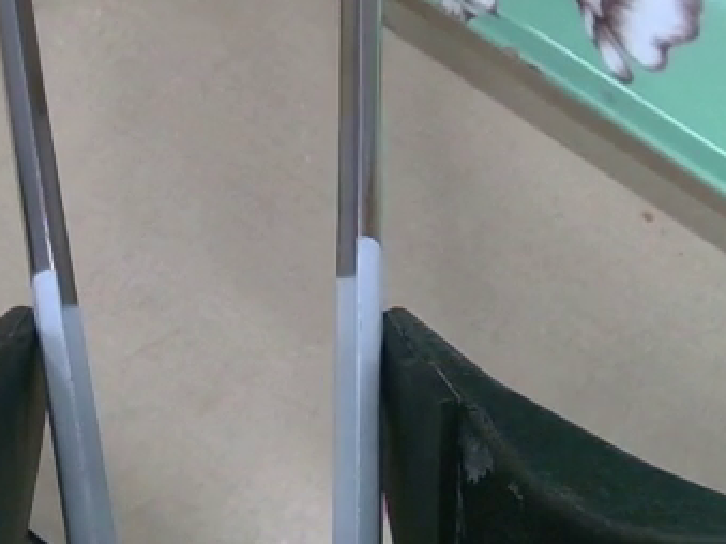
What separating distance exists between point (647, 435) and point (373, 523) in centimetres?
15.0

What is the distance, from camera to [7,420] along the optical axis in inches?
4.39

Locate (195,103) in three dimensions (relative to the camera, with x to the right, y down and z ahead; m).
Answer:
(-0.050, -0.050, 0.267)

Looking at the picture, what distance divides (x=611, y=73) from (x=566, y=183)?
31 mm

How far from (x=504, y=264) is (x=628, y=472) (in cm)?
17.9

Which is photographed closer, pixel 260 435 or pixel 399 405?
pixel 399 405

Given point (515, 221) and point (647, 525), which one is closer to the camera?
point (647, 525)

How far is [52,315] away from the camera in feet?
0.434

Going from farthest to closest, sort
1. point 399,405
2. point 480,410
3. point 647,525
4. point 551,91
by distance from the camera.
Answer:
point 551,91 > point 399,405 > point 480,410 > point 647,525

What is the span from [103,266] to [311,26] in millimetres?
93

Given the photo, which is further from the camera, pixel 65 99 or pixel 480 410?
pixel 65 99

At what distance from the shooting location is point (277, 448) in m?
0.270

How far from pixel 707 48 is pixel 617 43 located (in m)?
0.023

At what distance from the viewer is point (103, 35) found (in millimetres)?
267

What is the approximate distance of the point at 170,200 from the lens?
26.8 cm

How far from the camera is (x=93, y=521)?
0.422 ft

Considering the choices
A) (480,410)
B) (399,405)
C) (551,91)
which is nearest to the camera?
(480,410)

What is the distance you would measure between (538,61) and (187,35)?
0.100 metres

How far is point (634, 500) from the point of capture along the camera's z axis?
8.0 centimetres

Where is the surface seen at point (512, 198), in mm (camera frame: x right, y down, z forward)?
(40, -21, 266)

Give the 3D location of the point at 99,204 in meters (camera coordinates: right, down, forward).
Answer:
(-0.079, -0.020, 0.269)

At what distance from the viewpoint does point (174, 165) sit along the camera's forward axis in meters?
0.268

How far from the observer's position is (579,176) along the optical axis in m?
0.265
